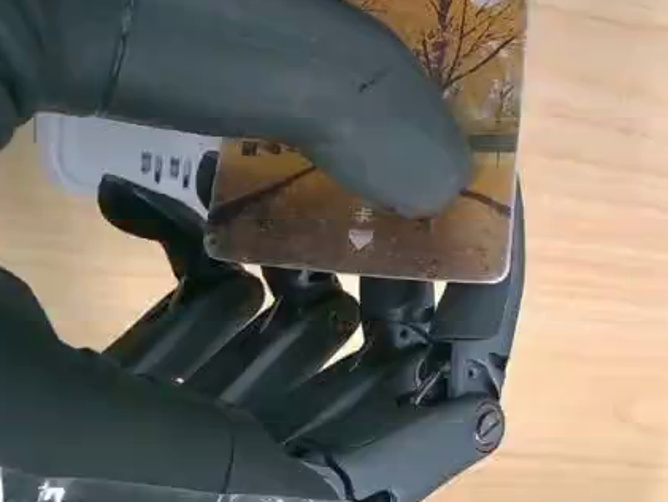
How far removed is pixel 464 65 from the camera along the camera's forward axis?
0.12 meters

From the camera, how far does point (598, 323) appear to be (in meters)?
0.27

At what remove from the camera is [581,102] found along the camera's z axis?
231mm

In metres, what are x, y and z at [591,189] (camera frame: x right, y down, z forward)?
(0.096, -0.023, 0.245)

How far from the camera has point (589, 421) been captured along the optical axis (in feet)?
0.96

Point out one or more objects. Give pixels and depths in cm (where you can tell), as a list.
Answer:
- card [473,43]: 11.7 cm
- sensor [119,159]

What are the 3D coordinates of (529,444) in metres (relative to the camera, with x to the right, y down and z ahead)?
(0.087, 0.087, 0.295)

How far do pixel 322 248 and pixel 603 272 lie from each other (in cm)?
17.6

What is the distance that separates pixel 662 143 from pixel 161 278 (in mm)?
191

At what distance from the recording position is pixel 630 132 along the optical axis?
9.31 inches

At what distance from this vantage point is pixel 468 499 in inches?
12.07

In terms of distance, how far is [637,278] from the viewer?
0.26 meters

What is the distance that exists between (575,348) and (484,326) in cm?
17.0

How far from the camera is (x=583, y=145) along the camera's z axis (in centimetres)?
23.8

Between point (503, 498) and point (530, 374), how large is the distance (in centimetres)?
6.9
